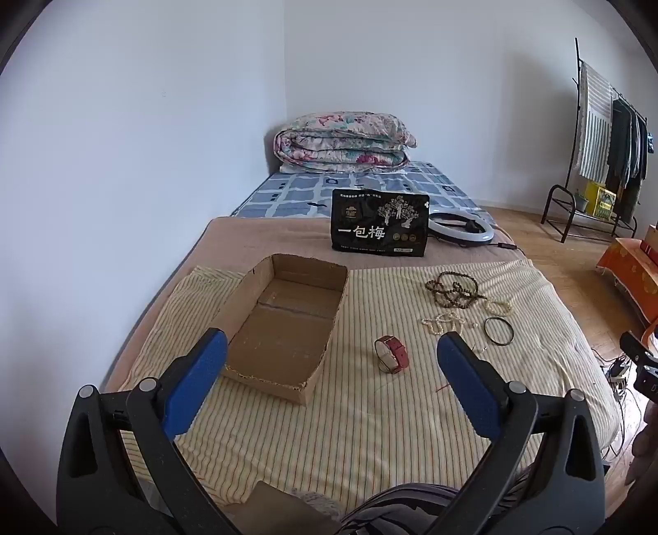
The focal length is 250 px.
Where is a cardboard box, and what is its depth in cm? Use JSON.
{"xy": [277, 320], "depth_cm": 43.1}
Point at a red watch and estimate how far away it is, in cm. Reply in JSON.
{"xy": [389, 348], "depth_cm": 32.8}
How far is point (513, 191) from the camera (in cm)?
170.1
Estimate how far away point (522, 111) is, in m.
1.307
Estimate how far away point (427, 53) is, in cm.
121.4
